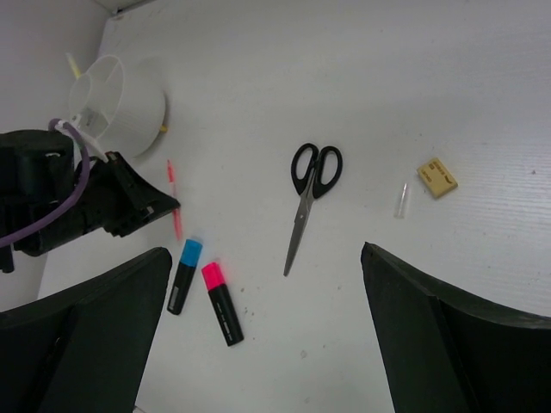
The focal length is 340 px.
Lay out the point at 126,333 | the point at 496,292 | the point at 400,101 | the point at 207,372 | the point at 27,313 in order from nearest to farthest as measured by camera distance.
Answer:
1. the point at 27,313
2. the point at 126,333
3. the point at 496,292
4. the point at 400,101
5. the point at 207,372

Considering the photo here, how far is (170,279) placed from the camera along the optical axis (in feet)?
1.63

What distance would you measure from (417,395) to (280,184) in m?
0.34

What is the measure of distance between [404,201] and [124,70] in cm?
43.0

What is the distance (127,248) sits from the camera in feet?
1.87

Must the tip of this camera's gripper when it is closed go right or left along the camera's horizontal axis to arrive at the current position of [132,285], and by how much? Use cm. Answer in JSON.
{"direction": "left", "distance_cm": 4.2}

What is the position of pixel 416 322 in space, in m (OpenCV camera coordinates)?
(0.037, 0.030, 0.090)

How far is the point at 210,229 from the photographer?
1.552 feet

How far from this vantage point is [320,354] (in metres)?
0.36

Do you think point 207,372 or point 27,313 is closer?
point 27,313

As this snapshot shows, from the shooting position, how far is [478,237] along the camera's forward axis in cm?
29.7

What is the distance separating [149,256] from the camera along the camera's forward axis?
12.6 centimetres

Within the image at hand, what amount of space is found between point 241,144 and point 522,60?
32.0cm

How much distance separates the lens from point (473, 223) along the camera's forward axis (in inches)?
11.84

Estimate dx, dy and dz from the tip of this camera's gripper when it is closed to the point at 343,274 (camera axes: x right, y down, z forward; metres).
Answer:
(0.075, 0.050, 0.209)

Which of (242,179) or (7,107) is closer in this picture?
(242,179)

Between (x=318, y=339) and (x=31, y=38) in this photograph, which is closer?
(x=318, y=339)

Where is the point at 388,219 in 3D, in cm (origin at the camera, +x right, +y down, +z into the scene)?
(11.2, 1.1, 34.2)

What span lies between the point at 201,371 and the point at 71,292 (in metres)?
0.39

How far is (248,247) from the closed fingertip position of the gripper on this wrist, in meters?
0.29

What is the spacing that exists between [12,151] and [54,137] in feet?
0.14

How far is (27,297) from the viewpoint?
28.49 inches

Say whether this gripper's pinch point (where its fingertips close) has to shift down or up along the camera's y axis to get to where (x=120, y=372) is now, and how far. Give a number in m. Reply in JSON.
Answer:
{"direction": "down", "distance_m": 0.030}

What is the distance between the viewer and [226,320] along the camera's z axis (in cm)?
41.3

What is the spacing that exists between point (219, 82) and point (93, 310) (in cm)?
48.5

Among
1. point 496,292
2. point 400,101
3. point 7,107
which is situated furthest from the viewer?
point 7,107

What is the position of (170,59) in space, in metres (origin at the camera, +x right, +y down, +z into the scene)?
(-0.190, -0.264, 0.599)
